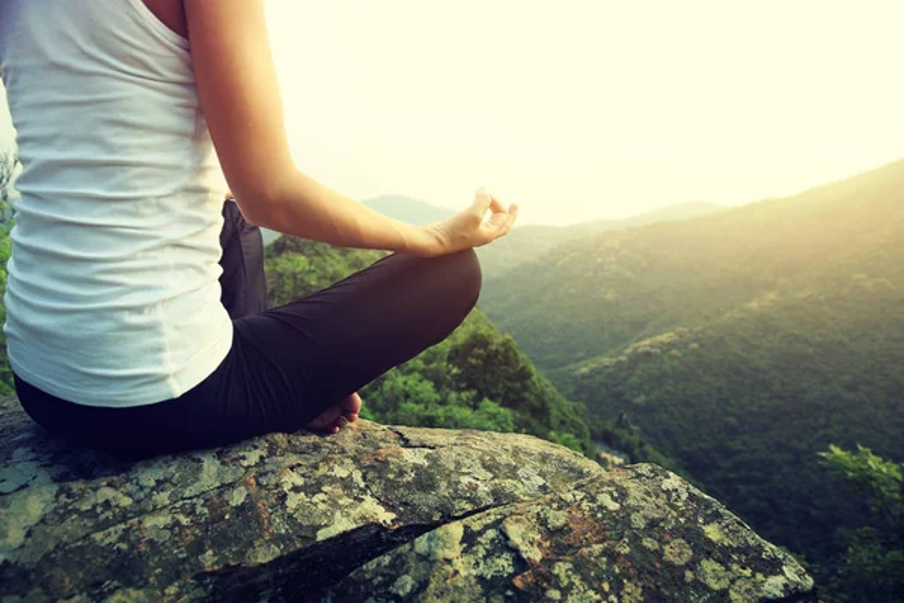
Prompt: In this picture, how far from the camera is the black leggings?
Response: about 76.0 cm

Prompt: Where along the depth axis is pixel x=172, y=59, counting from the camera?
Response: about 54.5 cm

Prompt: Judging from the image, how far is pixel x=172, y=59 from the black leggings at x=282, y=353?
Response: about 35.3 cm

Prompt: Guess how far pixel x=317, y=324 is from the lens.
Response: about 77.4 cm

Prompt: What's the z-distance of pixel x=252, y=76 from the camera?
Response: about 55.9 cm

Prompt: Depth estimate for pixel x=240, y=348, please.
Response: about 74.0 cm

